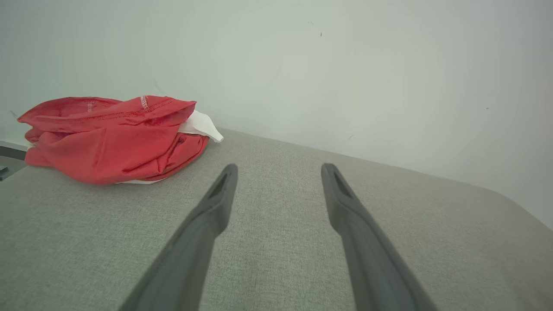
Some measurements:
- Can you tell how much farther the camera is from the spot at pixel (231, 83) than from the spot at pixel (145, 153)?
- Relative to the spot at pixel (145, 153), the spot at pixel (231, 83) is further back by 32.5 cm.
- Where along the depth axis is the spot at pixel (155, 148), counting from the camera?
- Seen from the camera, the spot at pixel (155, 148) lies at a depth of 25.4 cm.
- What distance separates the wall at (346, 65) from the camera?
- By my estimate, the wall at (346, 65) is 55.4 cm from the camera.
- Camera distance of the spot at pixel (268, 75)?
- Looking through the camera, the spot at pixel (268, 75) is about 56.4 cm away.
